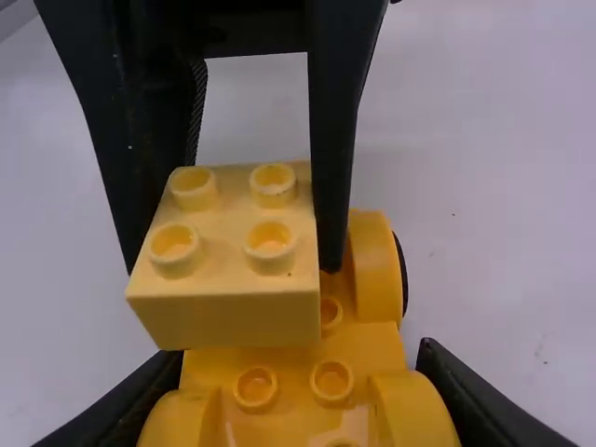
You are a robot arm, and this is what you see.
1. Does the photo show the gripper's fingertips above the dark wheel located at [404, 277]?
No.
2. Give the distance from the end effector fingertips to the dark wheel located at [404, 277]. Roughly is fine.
~35 millimeters.
